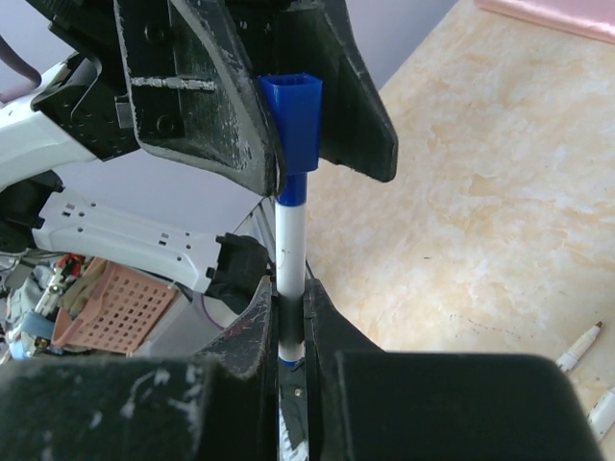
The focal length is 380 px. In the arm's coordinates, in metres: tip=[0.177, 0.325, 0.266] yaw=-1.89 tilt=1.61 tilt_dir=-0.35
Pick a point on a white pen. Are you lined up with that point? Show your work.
White pen: pixel (567, 362)
Where the gripper would land, going straight down: (531, 423)
Error right in the picture ~ 0.043 m
Error up in the picture ~ 0.032 m
Picture right, in the arm's axes = (cos(yaw), sin(yaw)) = (cos(-1.89), sin(-1.89)) = (-0.314, -0.949)
Picture up, in the arm's axes = (-sin(yaw), cos(yaw)) = (0.949, -0.314)
Move = error right * picture right + error up * picture up = 0.043 * (-0.314, -0.949) + 0.032 * (0.949, -0.314) = (0.017, -0.051) m
Target = tip + move = (0.177, 0.325) + (0.017, -0.051) = (0.194, 0.274) m
Length of the move = sqrt(0.017**2 + (-0.051)**2) = 0.054 m
Lined up (within 0.02 m)? 0.054 >= 0.02, so no
